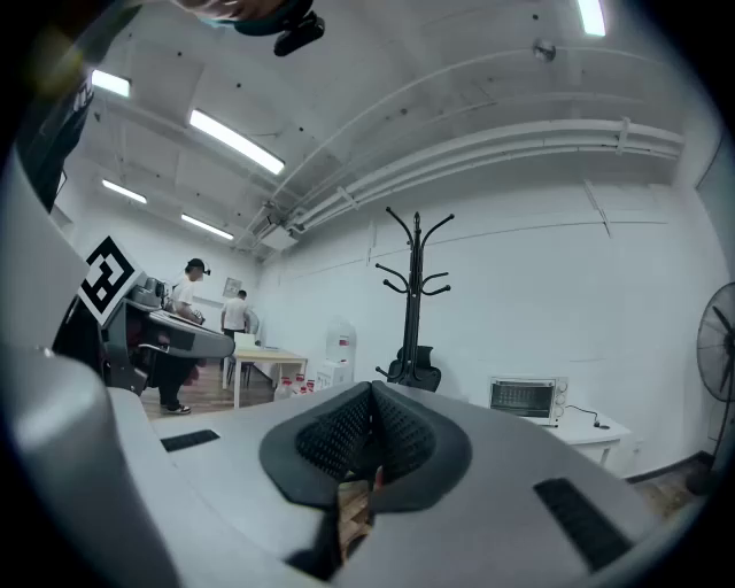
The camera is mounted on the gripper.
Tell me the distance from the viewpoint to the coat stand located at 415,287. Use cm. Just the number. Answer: 70
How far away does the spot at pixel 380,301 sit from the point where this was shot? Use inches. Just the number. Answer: 82
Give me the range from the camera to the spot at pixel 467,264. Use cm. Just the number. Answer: 158
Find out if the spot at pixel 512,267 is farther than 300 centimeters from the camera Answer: no
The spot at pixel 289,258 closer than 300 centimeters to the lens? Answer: no
